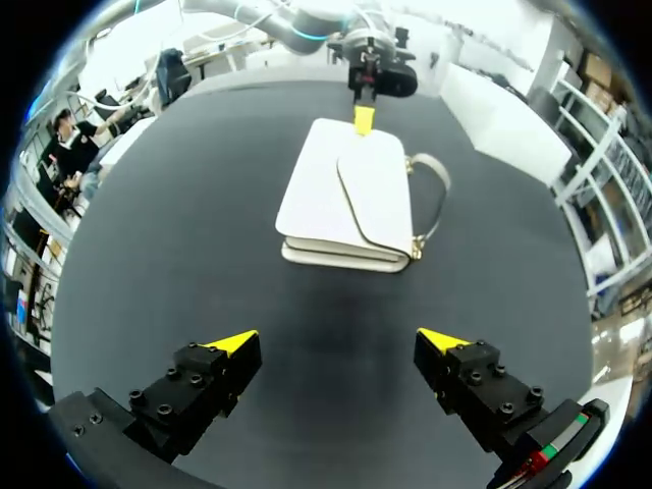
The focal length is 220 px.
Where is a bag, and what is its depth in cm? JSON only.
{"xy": [326, 199], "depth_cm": 20.4}
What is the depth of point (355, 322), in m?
0.210
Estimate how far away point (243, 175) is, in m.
0.294
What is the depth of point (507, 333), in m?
0.206
